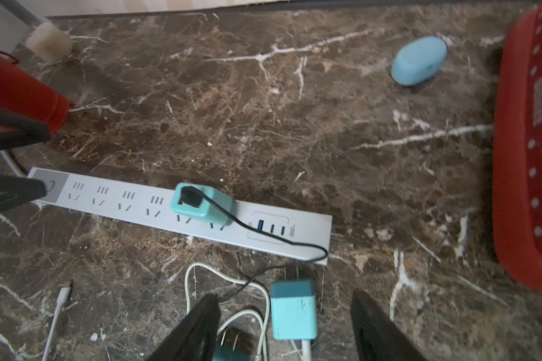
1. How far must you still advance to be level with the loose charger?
6.0 centimetres
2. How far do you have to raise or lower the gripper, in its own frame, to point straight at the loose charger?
down 9.2 centimetres
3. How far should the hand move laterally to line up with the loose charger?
right 0.8 centimetres
